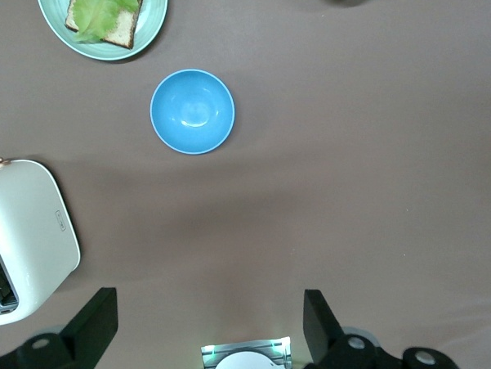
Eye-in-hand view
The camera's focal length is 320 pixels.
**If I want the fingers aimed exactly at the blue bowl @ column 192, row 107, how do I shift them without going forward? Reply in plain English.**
The alignment correction needed for the blue bowl @ column 192, row 107 in the gripper frame is 0.059 m to the left and 0.146 m up.

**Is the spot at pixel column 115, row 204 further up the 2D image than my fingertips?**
Yes.

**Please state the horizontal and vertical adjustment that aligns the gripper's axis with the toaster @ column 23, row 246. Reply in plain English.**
In gripper coordinates, pointing the fingers straight at the toaster @ column 23, row 246 calls for a shift of 0.298 m to the left and 0.067 m down.

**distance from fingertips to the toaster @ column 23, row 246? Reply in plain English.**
The distance separating the toaster @ column 23, row 246 from the fingertips is 0.423 m.

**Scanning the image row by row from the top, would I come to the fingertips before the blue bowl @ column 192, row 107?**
No.

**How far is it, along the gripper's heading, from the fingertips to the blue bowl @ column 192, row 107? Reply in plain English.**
Counting only the direction the gripper points, the blue bowl @ column 192, row 107 is ahead of the jaw tips by 0.397 m.

